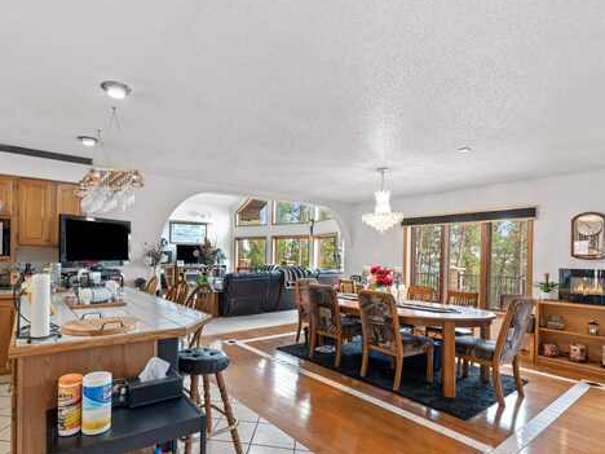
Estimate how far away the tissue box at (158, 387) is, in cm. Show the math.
Edge pixels: (126, 396), (183, 382)
Actual size: about 25.6 cm
Size in pixels = sqrt((183 - 126)^2 + (396 - 382)^2) = 59 px
Focal length: about 350 px
Depth = focal length * actual size / size in pixels = 350 * 25.6 / 59 = 151.9 cm
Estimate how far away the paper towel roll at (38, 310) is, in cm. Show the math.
Edge pixels: (40, 273), (40, 339)
Actual size: about 28.1 cm
Size in pixels = 339 - 273 = 66 px
Depth = focal length * actual size / size in pixels = 350 * 28.1 / 66 = 149.0 cm
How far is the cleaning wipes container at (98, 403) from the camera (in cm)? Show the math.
Edge pixels: (97, 371), (96, 435)
Actual size: about 23.8 cm
Size in pixels = sqrt((97 - 96)^2 + (435 - 371)^2) = 64 px
Depth = focal length * actual size / size in pixels = 350 * 23.8 / 64 = 130.2 cm
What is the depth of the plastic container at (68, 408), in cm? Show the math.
Edge pixels: (70, 373), (68, 436)
Actual size: about 23.6 cm
Size in pixels = sqrt((70 - 68)^2 + (436 - 373)^2) = 63 px
Depth = focal length * actual size / size in pixels = 350 * 23.6 / 63 = 131.1 cm
